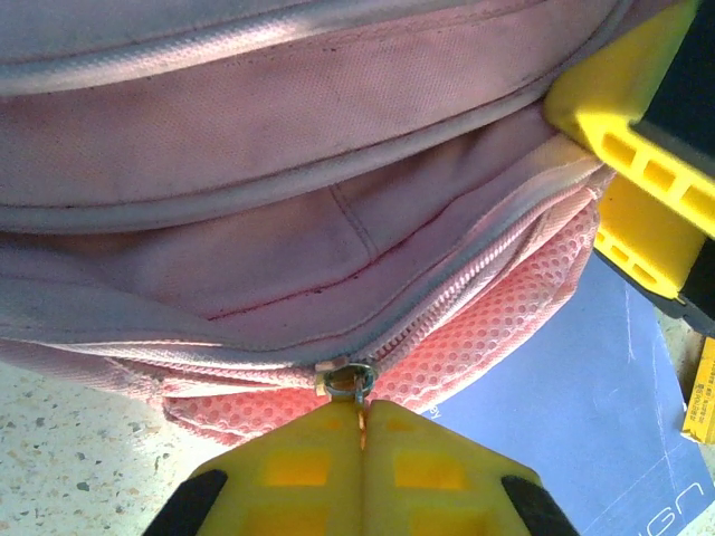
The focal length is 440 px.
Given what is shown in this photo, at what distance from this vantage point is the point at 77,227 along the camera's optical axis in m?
0.10

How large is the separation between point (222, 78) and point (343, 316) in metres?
0.06

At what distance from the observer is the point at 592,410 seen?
0.22 metres

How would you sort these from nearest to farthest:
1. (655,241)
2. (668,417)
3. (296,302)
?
(296,302)
(655,241)
(668,417)

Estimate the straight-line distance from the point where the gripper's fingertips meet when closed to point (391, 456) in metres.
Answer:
0.02

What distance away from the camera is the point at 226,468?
6.4cm

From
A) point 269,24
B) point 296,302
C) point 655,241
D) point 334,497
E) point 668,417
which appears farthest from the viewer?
point 668,417

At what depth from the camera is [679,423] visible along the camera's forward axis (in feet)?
0.81

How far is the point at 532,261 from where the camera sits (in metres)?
0.12

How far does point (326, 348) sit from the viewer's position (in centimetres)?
9.4

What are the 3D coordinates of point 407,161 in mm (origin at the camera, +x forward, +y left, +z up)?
(115, -13, 28)

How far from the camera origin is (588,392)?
0.723 ft

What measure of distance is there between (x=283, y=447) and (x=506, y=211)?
7.4 cm

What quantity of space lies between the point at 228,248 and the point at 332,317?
0.103 feet

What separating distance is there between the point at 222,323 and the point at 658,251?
0.14 meters

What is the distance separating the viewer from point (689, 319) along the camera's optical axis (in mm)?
146

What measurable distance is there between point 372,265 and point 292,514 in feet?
0.20

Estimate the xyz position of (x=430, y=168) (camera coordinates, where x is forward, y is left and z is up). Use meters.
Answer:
(0.114, -0.019, 0.026)

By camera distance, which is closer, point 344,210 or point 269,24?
point 269,24

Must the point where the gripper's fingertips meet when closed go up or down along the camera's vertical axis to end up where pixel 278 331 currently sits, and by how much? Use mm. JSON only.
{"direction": "up", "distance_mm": 20}

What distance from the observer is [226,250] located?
10.7 centimetres

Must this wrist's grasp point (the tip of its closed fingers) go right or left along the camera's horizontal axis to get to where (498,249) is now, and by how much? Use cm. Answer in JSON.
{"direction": "right", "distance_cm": 3.3}

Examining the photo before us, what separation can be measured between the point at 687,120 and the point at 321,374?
0.308 ft

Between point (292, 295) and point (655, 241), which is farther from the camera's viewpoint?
point (655, 241)

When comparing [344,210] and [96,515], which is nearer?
[344,210]

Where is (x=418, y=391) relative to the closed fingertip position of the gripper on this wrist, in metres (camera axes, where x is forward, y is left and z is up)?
(0.015, -0.014, 0.004)

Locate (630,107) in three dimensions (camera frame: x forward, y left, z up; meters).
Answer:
(0.096, -0.061, 0.036)
